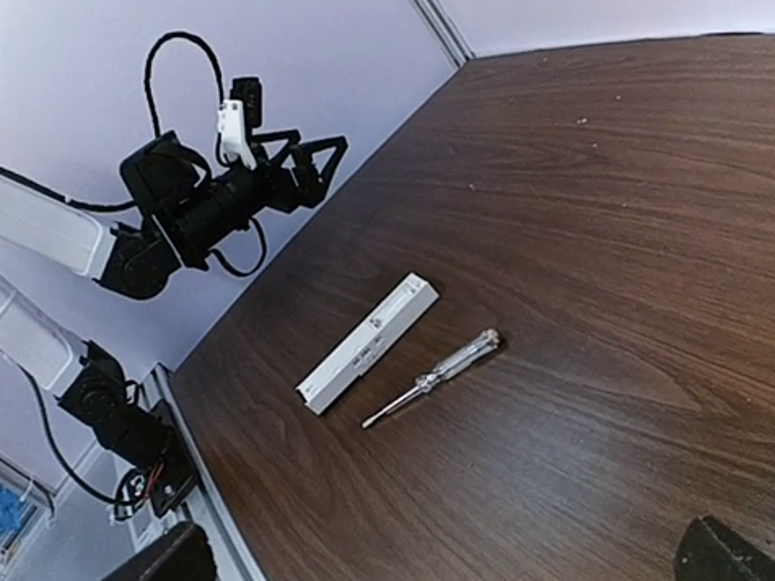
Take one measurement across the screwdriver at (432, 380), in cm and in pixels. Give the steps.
True size ≈ 13.2 cm
Endpoints: (364, 428), (499, 333)
Size in pixels = √((499 − 364)² + (428 − 333)²) = 165 px
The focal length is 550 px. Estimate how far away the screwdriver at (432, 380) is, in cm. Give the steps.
Depth = focal length × true size ÷ size in pixels = 550 × 13.2 ÷ 165 = 44.0 cm
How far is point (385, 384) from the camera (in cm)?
45.1
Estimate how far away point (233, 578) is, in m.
0.382
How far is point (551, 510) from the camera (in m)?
0.296
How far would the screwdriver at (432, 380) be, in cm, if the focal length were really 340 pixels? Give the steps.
Depth = focal length × true size ÷ size in pixels = 340 × 13.2 ÷ 165 = 27.2 cm
